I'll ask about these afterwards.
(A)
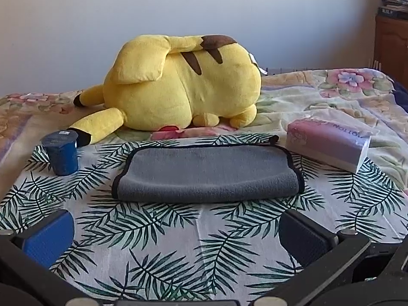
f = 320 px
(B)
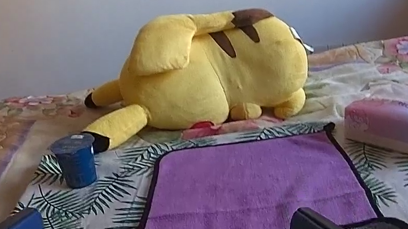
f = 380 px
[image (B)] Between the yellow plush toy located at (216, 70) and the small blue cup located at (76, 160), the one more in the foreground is the small blue cup.
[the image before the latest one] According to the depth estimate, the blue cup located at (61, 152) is 539mm from the camera.
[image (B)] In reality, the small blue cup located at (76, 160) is 59mm wide.
